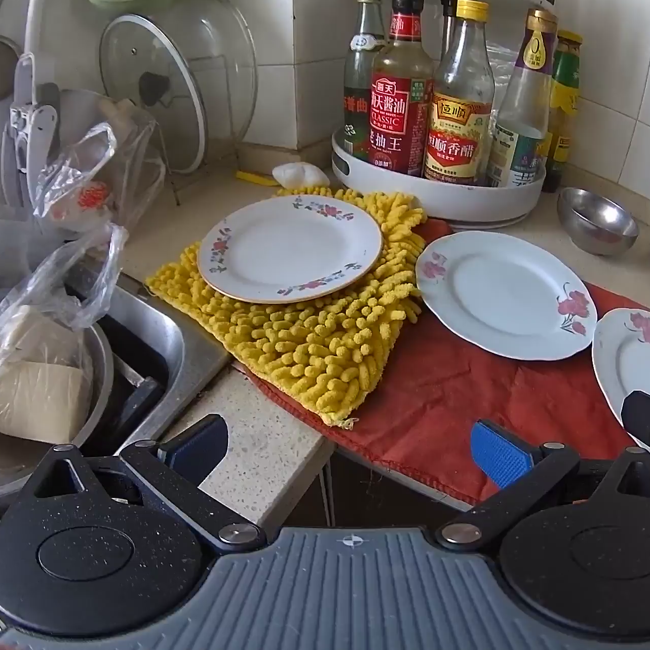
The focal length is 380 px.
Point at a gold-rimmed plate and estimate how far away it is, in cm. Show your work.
Location: (290, 255)
Edge pixels: (198, 256), (383, 241)
Span in pixels = sqrt((383 - 198)**2 + (256 - 241)**2) = 186 px
Physical span ~ 16.8 cm
Depth = focal length * physical span / span in pixels = 380 * 16.8 / 186 = 34.3 cm
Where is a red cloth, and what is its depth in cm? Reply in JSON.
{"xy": [434, 412], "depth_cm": 24.1}
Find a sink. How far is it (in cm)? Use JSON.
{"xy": [151, 346], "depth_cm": 29.8}
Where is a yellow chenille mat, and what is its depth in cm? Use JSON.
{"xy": [303, 341], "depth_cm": 26.6}
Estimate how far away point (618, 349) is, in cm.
26.8
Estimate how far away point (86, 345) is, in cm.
27.7
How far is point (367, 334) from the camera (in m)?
0.260
